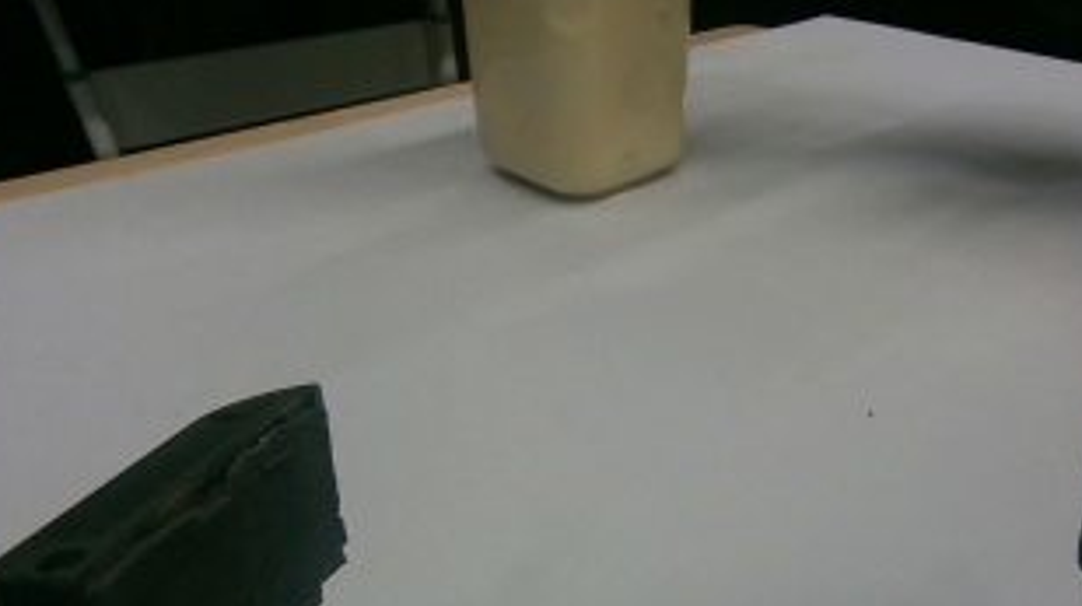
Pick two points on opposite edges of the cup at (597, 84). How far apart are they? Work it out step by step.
True size ≈ 9.9 cm
Endpoints: (474, 84), (684, 84)
Size in the image = 684 - 474 = 210 px
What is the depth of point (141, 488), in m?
0.066
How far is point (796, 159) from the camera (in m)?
0.411
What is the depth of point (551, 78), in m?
0.327
